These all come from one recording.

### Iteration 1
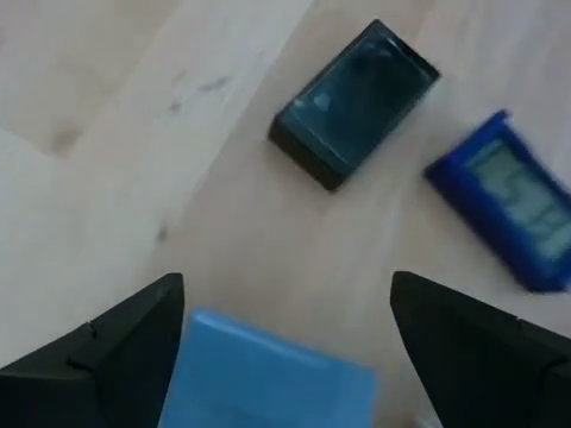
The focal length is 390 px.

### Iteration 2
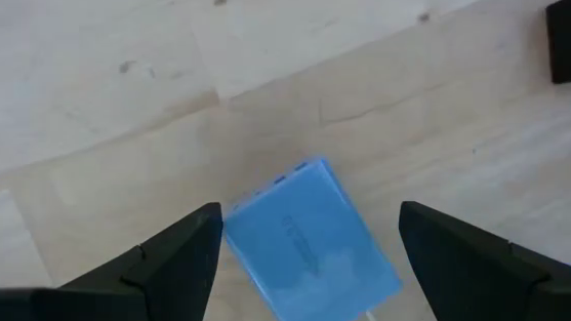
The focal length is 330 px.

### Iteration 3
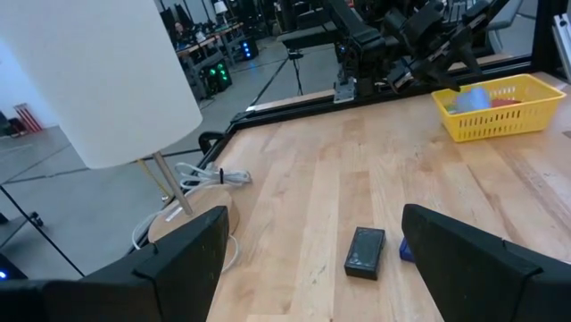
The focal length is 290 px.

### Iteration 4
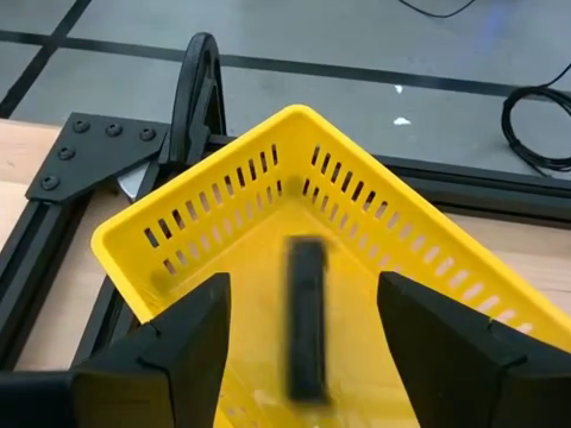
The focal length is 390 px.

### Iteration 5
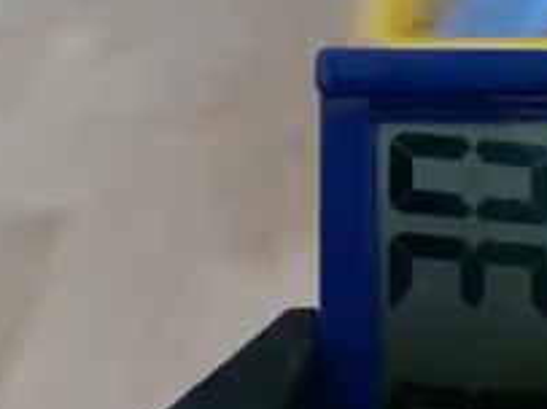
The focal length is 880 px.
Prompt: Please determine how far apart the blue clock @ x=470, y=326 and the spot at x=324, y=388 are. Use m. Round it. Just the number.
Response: 0.02

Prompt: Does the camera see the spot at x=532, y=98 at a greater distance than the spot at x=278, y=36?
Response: no

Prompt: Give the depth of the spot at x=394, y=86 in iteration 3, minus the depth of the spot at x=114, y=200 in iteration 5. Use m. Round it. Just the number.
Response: 0.14

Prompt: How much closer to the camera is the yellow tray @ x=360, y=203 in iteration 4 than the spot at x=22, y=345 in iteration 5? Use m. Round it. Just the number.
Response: 0.16

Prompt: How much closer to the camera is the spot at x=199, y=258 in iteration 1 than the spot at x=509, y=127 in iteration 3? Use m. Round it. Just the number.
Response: 0.30

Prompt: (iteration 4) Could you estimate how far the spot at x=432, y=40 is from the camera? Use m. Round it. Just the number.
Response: 1.61

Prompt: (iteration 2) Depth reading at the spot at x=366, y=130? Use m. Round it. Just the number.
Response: 0.14

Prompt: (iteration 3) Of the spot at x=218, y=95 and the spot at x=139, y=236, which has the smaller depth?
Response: spot at x=139, y=236

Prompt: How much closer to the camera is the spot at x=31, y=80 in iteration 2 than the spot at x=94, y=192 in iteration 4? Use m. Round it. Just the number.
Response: 0.08

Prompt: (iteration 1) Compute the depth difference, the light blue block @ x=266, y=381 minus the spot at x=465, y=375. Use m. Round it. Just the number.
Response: 0.02

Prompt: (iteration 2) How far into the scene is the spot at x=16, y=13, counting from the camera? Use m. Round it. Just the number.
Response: 0.13

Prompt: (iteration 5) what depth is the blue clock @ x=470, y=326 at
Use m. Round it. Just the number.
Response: 0.10

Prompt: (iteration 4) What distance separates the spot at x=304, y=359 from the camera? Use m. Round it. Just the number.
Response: 0.16

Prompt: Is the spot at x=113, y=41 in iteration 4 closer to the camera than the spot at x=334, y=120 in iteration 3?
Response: no

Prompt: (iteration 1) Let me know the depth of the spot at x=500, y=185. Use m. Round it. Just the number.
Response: 0.15

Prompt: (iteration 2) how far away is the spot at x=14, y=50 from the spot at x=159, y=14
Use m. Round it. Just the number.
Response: 0.06

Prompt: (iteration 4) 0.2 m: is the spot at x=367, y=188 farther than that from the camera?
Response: no

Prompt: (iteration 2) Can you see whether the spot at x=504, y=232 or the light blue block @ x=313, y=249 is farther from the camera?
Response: spot at x=504, y=232

